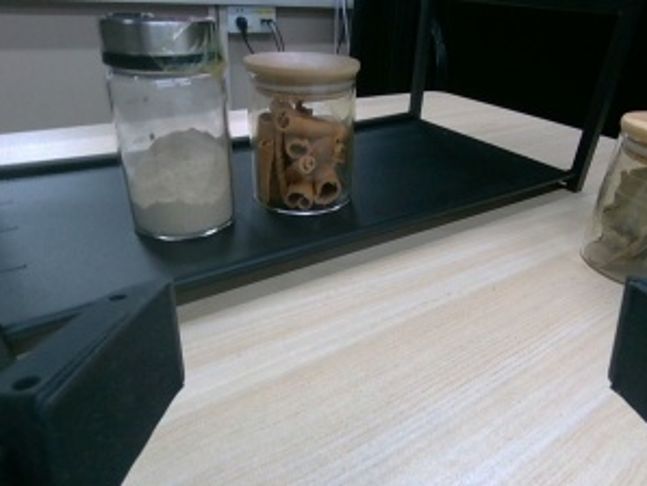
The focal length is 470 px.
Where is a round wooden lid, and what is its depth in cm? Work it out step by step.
Pixel: (278, 68)
Endpoints: (246, 68), (359, 68)
Size in the image = 359 - 246 = 113 px
Physical size ≈ 7.0 cm
Depth = focal length · physical size / size in the image = 470 · 7.0 / 113 = 29.1 cm
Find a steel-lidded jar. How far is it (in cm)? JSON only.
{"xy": [161, 48], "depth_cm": 22.2}
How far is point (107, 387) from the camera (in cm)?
6.8
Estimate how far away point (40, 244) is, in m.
0.264
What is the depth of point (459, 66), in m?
1.162
